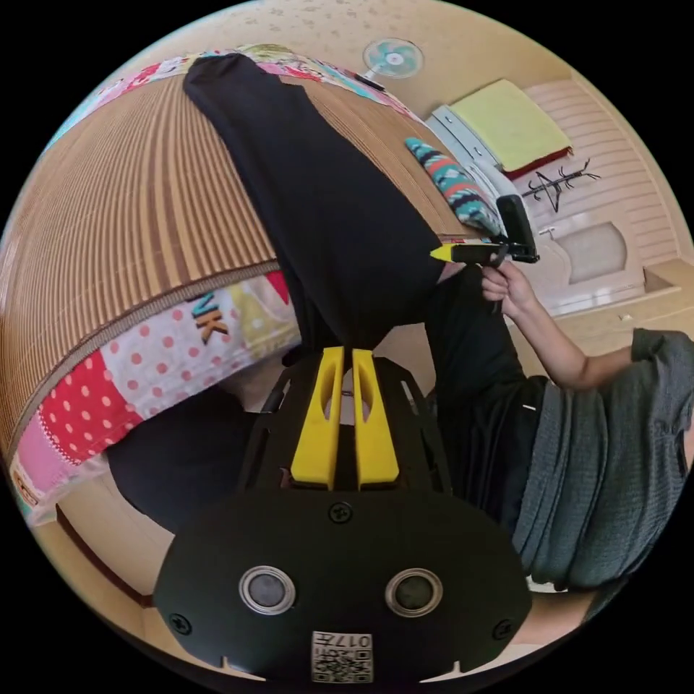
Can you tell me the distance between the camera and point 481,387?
445mm

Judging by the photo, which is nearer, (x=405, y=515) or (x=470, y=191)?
(x=405, y=515)

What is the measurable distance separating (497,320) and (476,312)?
0.070 m

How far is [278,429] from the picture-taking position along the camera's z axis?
0.243 ft

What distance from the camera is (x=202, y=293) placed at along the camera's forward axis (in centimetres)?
15.5

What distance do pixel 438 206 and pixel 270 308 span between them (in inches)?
23.36

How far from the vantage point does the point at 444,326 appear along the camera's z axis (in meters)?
0.534

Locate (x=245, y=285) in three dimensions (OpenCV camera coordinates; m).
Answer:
(-0.103, -0.068, 0.180)

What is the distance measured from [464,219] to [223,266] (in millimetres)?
719

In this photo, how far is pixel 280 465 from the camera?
62 millimetres

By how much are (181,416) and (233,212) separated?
0.234m

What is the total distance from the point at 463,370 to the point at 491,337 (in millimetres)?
122

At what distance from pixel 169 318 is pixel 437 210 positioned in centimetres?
65.3

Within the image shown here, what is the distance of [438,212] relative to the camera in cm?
46.3

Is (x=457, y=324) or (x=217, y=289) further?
(x=457, y=324)

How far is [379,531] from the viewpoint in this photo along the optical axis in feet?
0.134

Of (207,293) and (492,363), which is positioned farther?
(492,363)

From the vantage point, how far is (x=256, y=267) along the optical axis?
185 mm

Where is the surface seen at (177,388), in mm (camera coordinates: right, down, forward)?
(-169, 33, 156)

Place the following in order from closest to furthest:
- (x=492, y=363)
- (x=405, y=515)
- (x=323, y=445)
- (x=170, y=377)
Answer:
(x=405, y=515)
(x=323, y=445)
(x=170, y=377)
(x=492, y=363)

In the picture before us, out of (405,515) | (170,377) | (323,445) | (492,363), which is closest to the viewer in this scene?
(405,515)

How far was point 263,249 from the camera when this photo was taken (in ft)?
0.622

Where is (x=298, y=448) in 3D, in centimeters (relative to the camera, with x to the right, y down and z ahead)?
(-1.8, 3.4, 6.8)
